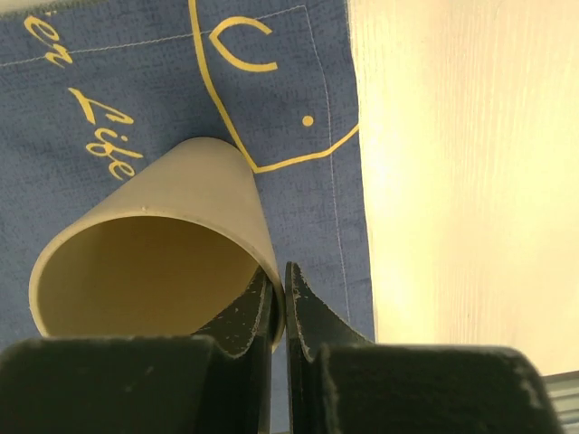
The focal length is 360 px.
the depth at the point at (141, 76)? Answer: 19.1cm.
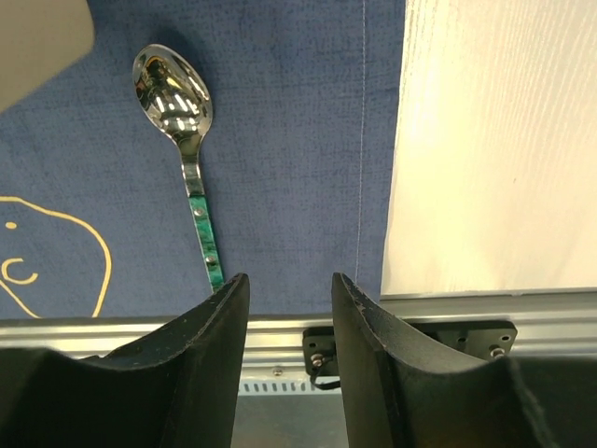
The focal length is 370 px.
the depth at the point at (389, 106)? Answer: 21.8cm.
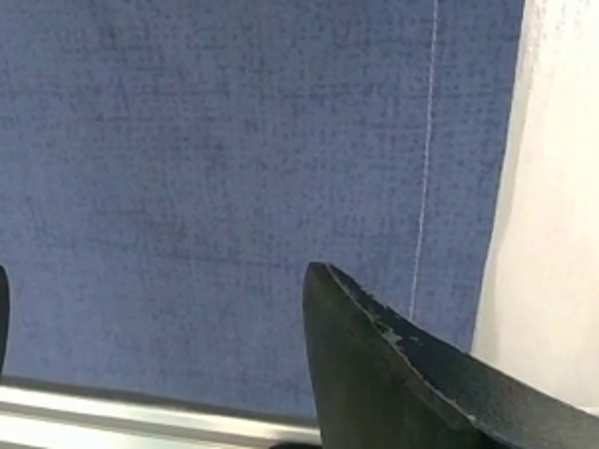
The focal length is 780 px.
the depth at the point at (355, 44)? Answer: 21.3cm.
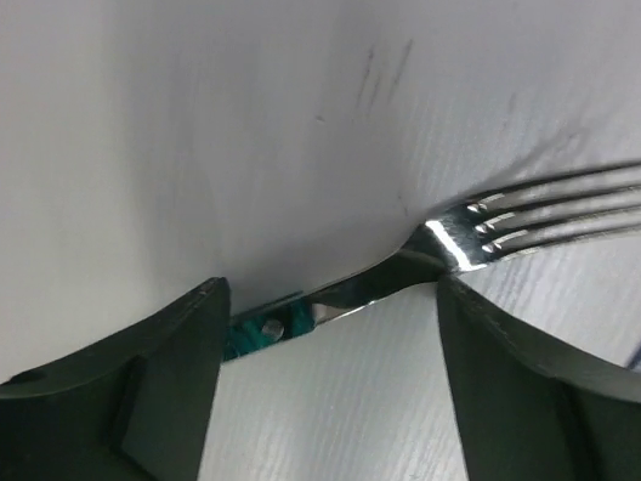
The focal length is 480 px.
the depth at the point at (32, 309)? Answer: 16.4cm.
